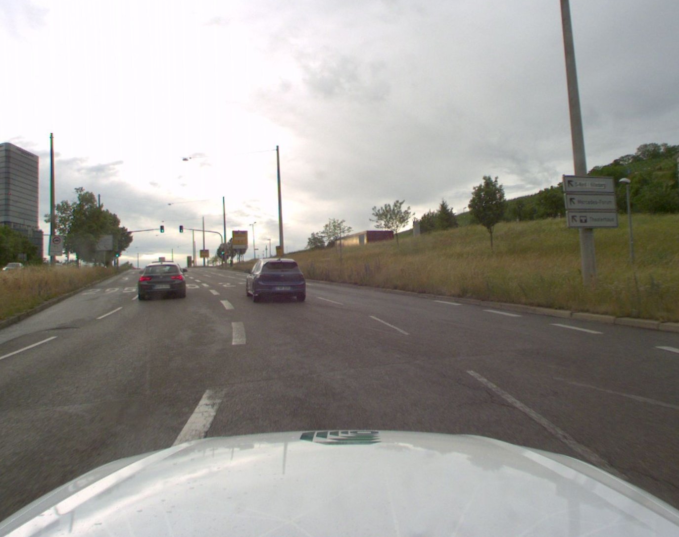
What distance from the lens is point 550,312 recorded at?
12508mm

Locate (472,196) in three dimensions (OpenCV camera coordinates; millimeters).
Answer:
(9290, -4995, 33460)

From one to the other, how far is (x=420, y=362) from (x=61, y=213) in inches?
1831

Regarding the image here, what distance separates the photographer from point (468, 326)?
997 centimetres

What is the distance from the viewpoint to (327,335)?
896 centimetres

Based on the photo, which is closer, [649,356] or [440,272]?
[649,356]

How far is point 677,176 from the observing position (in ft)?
72.3

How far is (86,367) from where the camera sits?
279 inches

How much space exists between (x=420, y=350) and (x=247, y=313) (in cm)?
656

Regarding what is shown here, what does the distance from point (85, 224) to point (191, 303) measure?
3571cm

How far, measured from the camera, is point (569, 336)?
8.81 metres

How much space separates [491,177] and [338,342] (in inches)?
1118

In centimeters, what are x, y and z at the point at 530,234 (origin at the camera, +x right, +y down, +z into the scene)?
(1597, -288, 4043)

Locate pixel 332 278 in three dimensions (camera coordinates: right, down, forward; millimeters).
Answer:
(-417, 543, 27755)

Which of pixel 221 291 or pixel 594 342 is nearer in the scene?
pixel 594 342

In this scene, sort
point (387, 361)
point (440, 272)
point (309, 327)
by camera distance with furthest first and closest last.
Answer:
point (440, 272) → point (309, 327) → point (387, 361)

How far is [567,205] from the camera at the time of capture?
1344 cm

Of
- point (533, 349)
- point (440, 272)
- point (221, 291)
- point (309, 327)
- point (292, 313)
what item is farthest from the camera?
point (221, 291)

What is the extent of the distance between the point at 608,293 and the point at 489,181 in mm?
22056

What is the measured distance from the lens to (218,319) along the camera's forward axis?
11.8 metres

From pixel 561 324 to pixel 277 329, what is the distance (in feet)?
19.7

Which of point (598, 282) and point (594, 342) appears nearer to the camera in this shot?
point (594, 342)

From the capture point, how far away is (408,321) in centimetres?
1083
